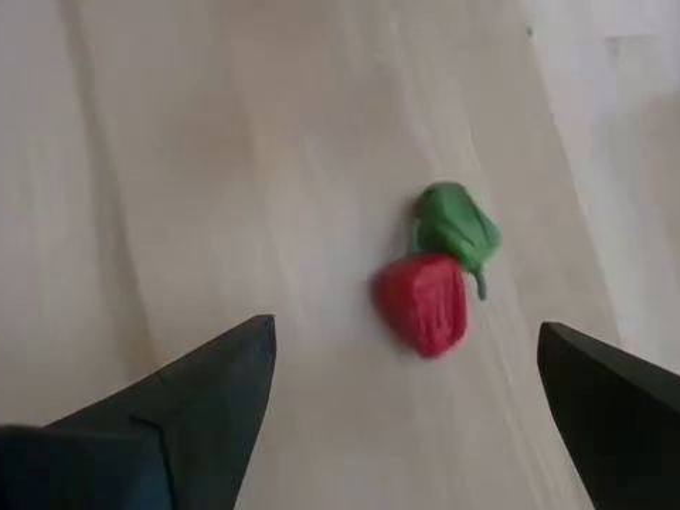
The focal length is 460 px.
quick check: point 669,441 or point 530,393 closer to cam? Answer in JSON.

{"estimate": "point 669,441"}

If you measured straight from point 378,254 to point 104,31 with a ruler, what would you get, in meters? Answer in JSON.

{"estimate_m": 0.122}

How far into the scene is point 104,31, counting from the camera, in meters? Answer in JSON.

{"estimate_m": 0.160}

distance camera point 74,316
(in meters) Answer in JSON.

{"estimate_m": 0.144}

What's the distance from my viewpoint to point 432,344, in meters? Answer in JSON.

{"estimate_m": 0.152}

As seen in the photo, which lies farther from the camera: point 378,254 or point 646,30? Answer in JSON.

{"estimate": "point 646,30"}

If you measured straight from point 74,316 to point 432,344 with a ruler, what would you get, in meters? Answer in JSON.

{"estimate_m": 0.113}

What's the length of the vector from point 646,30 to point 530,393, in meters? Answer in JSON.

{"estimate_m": 0.202}

